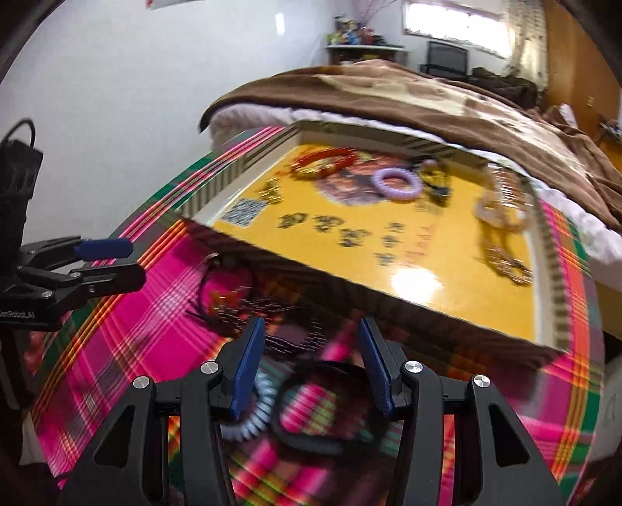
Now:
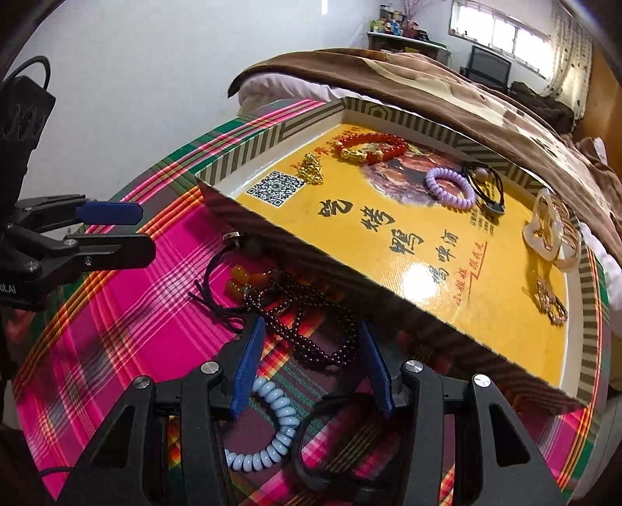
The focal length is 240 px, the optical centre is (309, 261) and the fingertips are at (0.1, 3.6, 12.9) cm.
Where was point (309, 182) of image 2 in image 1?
[271, 202]
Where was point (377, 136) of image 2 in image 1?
[329, 152]
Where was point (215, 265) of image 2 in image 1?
[203, 281]
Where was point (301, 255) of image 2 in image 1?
[268, 262]
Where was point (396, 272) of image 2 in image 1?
[348, 263]
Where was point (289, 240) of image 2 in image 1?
[258, 252]
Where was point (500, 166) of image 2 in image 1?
[446, 153]
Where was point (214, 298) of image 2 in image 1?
[203, 307]
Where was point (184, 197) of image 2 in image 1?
[171, 230]
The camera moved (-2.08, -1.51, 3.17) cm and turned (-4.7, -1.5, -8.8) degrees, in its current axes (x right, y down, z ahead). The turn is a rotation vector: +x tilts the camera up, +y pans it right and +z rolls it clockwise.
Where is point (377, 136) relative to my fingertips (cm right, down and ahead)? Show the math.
Match in image 1: (329, 152)
Lens distortion: too large to triangulate
Depth by eye ≈ 23.2 cm
Right of the camera ≈ 7.6 cm
Down from the camera ≈ -13.8 cm
From the fingertips = (right, down, depth) - fingertips = (7.6, -13.8, 23.2) - (0.1, 3.6, 12.9) = (7.5, -17.4, 10.3) cm
Between the fingers? no
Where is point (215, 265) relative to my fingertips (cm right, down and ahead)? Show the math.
Match in image 1: (203, 281)
Lens distortion: small
With the camera's turn undone = (203, 281) rotated by (4.7, 1.5, 8.8) degrees = (210, 245)
Parallax in y = 245 - 265 = -20 px
Pixels from centre = 245 - 261 = -16 px
Depth = (focal length × move down - pixels from centre × move ahead) / parallax = (240 × (-1.51) - (-16) × 3.17) / (-20) = (-362.4 - (-50.72)) / (-20) = -311.68 / (-20) = 15.6 cm
Right of the camera ≈ -6.4 cm
Down from the camera ≈ 0.3 cm
From the fingertips = (right, down, depth) - fingertips = (-6.4, 0.3, 15.6) - (0.1, 3.6, 12.9) = (-6.5, -3.3, 2.7) cm
Between the fingers? no
